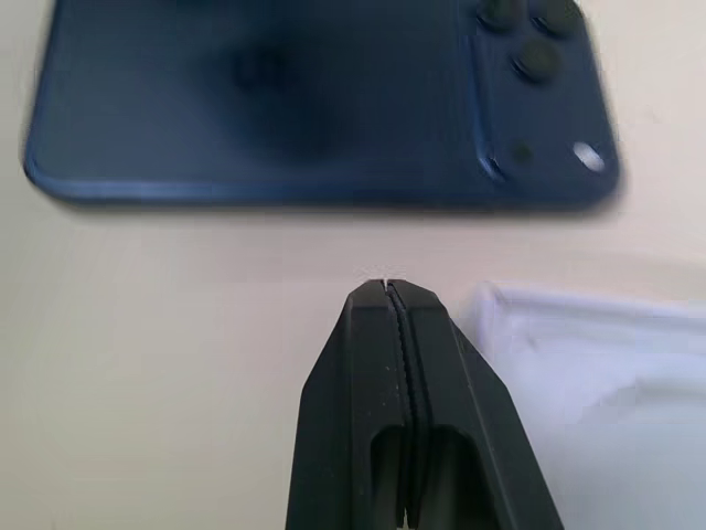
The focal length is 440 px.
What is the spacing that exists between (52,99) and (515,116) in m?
0.128

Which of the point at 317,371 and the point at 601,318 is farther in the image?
the point at 601,318

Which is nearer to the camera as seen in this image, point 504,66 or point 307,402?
point 307,402

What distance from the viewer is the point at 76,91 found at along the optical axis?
0.116m

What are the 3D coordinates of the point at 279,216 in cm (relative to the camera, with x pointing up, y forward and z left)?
(1.2, 11.5, 1.8)

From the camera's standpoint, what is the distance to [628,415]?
0.315ft

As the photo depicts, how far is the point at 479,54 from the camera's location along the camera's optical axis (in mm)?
132

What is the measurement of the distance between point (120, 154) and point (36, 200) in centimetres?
2.5

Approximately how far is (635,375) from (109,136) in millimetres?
143

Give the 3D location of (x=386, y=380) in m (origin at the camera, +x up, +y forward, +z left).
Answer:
(-0.016, 0.062, -0.006)

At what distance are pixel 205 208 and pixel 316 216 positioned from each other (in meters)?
0.029

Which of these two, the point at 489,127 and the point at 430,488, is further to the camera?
the point at 489,127

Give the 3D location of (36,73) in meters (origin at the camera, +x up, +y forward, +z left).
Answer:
(0.054, 0.121, 0.087)

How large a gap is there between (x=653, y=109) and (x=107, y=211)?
168 mm

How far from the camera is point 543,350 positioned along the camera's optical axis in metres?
0.103

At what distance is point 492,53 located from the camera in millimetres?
132

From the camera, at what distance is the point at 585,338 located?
4.14 inches

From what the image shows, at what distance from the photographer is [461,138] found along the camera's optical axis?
0.123 m

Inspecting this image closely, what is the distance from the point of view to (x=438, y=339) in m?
0.068

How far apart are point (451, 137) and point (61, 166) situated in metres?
0.104

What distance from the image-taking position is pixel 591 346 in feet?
0.342
